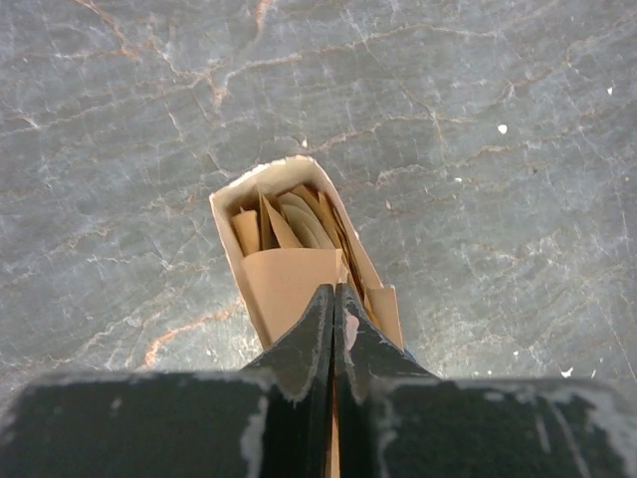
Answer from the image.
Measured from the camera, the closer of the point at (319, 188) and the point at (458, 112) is the point at (319, 188).
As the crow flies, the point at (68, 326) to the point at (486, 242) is 32.2 cm.
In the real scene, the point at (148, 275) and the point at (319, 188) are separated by 17.9 cm, point to point.
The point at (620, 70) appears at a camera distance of 33.9 cm.
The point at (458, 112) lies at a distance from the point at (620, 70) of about 14.3 cm.
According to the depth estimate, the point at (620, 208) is 33.7 cm from the camera.
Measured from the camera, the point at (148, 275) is 32.5 cm away.
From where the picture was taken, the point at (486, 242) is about 33.3 cm away.
